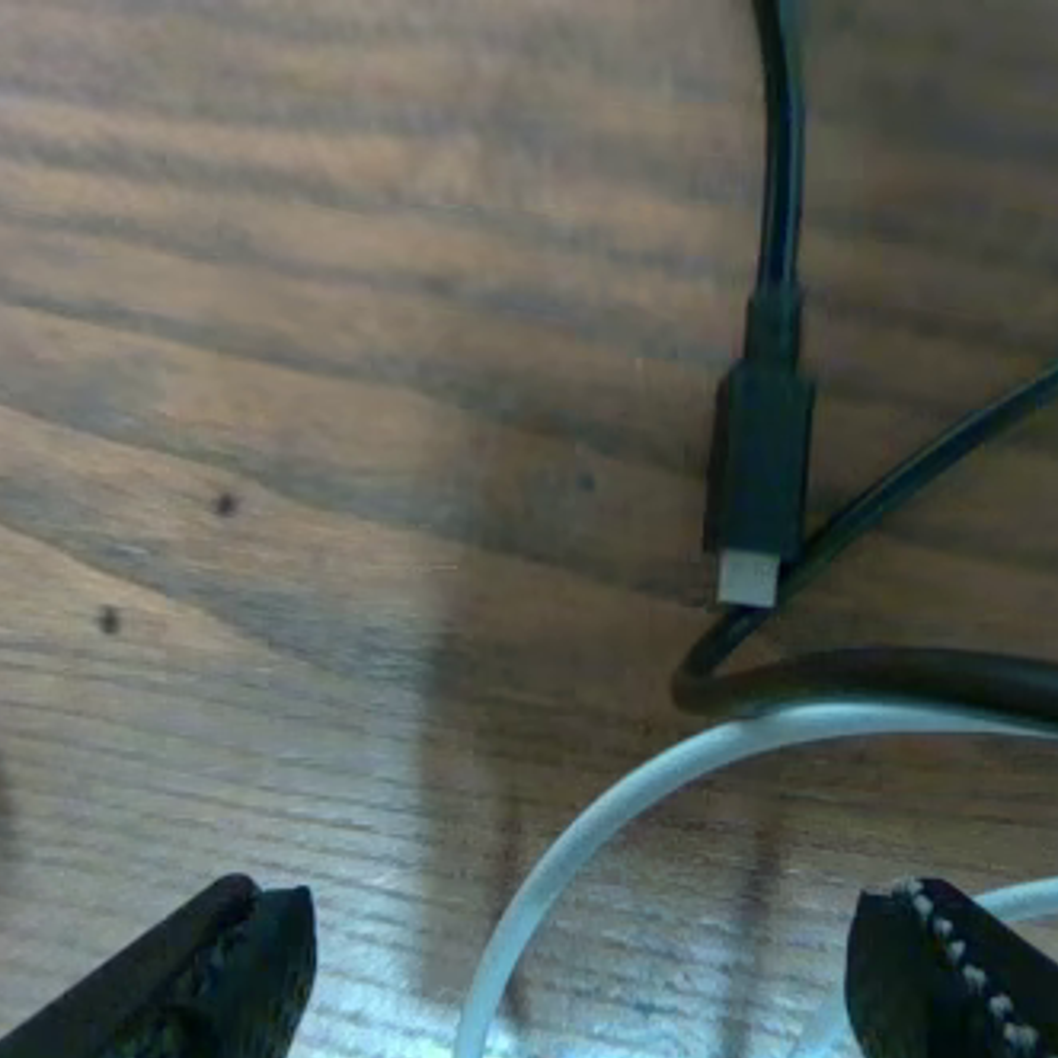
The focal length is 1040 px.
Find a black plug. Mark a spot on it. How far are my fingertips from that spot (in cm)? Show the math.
Where the fingertips would meet: pixel (572, 944), depth ≈ 9.5 cm
Black plug: pixel (755, 484), depth ≈ 11.9 cm
Forward = object depth − fingertip depth = 11.9 − 9.5 = 2.4 cm
Right of the fingertips ≈ 2.1 cm
Down from the fingertips ≈ -4.4 cm
Distance = √(forward² + right² + down²) = √(2.4² + 2.1² + (-4.4)²) = 5.4 cm
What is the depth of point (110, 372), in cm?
13.7
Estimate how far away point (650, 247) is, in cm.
12.8
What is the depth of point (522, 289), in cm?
13.0
